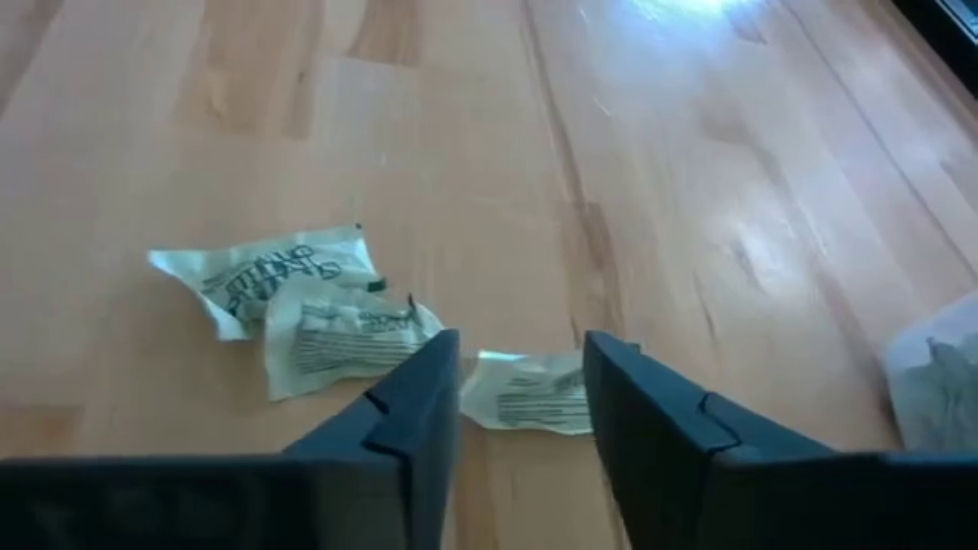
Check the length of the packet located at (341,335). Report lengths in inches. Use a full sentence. Physically, the packet located at (341,335) is about 1.7 inches in length.
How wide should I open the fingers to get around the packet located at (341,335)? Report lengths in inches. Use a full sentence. The packet located at (341,335) measures 1.0 inches across.
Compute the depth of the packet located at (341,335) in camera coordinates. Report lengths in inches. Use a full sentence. The camera is separated from the packet located at (341,335) by 5.1 inches.
